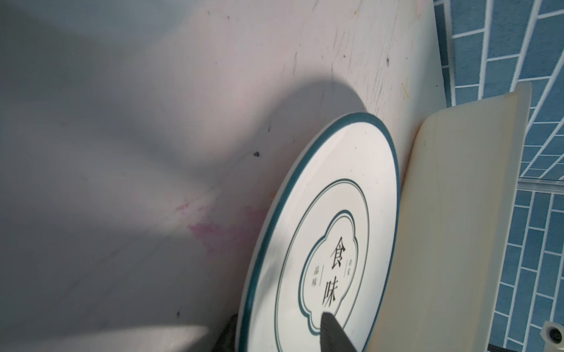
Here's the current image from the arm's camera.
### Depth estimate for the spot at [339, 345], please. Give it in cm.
6.8

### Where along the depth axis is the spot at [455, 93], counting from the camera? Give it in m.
0.440

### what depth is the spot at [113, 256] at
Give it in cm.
5.8

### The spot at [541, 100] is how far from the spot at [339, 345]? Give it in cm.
57.5

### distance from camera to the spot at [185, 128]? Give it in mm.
70

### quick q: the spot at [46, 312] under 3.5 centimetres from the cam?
No.

